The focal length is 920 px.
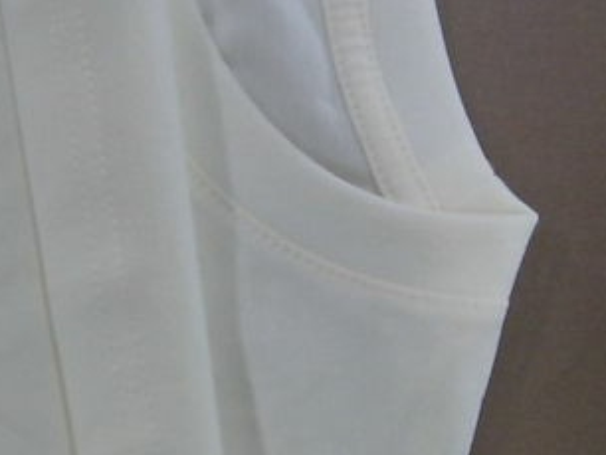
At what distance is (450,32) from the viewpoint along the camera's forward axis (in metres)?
0.23

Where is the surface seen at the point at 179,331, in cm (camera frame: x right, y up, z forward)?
(-2.9, -2.5, 21.5)

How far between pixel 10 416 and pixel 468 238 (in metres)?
0.12

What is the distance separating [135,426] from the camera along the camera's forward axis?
0.693 ft

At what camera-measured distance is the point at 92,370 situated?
21.3 centimetres

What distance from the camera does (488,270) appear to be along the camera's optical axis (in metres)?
0.22

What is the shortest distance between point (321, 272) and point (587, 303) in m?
0.07

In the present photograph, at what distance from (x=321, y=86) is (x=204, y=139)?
0.03 metres

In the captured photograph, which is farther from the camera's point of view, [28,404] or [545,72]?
[545,72]

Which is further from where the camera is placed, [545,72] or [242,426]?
[545,72]

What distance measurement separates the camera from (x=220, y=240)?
21.9 cm

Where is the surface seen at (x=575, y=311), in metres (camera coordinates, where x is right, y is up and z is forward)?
(0.068, -0.021, 0.227)

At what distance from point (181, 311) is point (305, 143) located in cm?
5.1

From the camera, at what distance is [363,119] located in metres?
0.23

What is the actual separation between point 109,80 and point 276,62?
0.131 feet

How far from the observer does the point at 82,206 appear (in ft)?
0.71

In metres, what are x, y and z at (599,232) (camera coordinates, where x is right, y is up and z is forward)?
(0.074, -0.001, 0.230)

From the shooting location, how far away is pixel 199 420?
0.21m

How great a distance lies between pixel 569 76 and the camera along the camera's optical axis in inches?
9.24

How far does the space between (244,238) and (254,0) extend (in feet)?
0.19
